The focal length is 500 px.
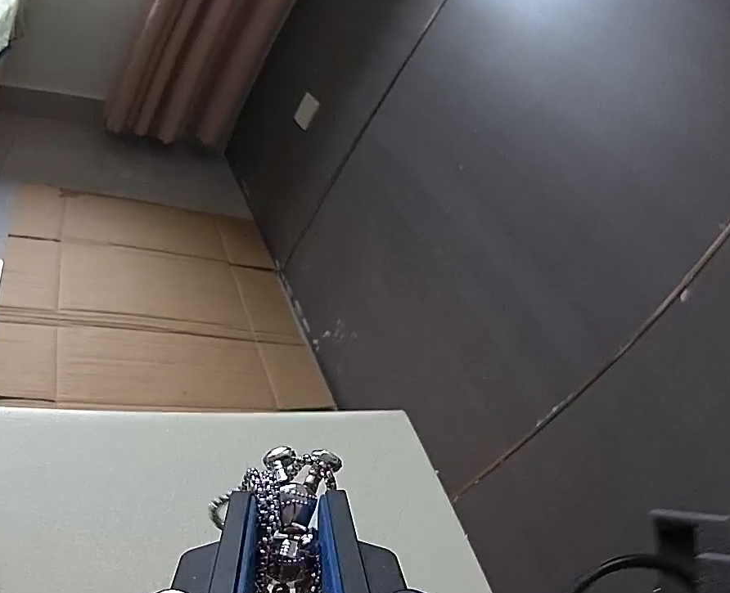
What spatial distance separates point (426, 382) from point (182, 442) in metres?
0.62

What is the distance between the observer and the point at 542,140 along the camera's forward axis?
2.394 ft

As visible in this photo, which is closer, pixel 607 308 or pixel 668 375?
pixel 668 375

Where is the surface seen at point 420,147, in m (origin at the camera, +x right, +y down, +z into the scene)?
(0.111, -0.286, 0.938)

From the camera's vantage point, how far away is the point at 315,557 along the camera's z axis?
101 millimetres

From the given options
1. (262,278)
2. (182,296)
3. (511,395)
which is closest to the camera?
(511,395)

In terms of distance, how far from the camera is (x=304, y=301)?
1.17 meters

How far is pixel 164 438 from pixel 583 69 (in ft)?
2.49

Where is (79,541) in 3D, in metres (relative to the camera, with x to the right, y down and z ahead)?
(-0.134, 0.114, 0.190)

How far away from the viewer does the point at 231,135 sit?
165.4 cm

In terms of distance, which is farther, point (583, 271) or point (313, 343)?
point (313, 343)

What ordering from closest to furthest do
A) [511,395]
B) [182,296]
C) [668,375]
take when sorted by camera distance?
[668,375] → [511,395] → [182,296]

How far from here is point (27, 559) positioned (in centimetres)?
16.7

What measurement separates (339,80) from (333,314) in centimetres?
59.4

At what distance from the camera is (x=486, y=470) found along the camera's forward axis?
71.7cm

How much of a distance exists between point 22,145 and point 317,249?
901 mm

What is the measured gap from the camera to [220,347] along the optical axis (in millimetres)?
973

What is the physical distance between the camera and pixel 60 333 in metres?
0.78

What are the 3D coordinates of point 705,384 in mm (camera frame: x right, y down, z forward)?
(410, 83, 495)

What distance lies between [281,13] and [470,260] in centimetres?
107.0

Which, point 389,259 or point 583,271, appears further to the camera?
point 389,259

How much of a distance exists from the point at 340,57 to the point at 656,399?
106.2 centimetres

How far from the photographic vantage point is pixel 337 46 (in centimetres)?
121.3
